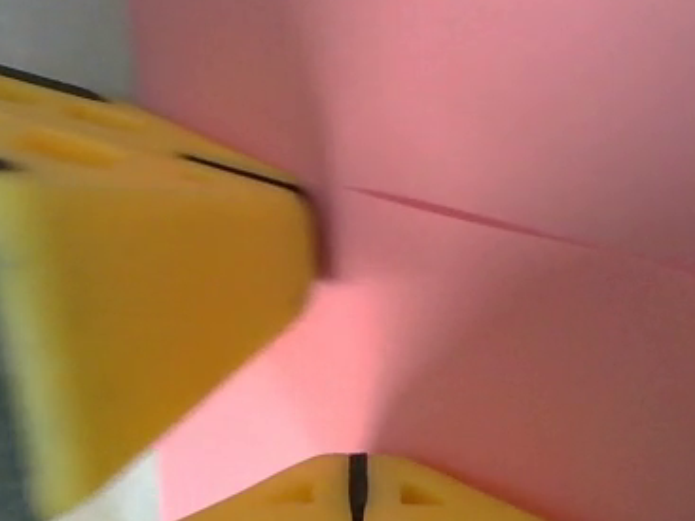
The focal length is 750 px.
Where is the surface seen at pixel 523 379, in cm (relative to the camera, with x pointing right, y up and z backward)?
(1.9, -1.3, -8.1)

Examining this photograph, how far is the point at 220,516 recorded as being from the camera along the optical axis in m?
0.076

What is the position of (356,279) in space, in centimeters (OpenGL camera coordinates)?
(0.1, -0.2, -9.4)

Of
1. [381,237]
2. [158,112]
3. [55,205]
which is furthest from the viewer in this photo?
[158,112]

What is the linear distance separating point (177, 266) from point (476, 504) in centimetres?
3.9

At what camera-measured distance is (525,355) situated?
0.263 feet

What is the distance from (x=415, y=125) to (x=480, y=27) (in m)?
0.013

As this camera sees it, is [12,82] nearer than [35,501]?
No

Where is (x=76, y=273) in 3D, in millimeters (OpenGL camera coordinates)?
(-24, -1, -67)

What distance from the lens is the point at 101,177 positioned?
72 mm

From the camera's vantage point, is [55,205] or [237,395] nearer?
[55,205]

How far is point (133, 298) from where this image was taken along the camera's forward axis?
2.86 inches

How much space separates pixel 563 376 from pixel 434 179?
0.98 inches

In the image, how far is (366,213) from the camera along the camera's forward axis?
0.090 meters

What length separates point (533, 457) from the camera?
3.26 inches

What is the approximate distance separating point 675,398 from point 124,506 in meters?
0.118

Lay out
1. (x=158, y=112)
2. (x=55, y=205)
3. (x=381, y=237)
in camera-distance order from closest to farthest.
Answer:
(x=55, y=205) → (x=381, y=237) → (x=158, y=112)

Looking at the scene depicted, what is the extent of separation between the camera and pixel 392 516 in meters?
0.076

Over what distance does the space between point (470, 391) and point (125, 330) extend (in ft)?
0.128

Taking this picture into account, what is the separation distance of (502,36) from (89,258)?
0.045m

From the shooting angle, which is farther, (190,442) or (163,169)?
(190,442)

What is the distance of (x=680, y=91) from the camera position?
6.3 centimetres

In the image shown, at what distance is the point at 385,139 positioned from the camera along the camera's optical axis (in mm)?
86
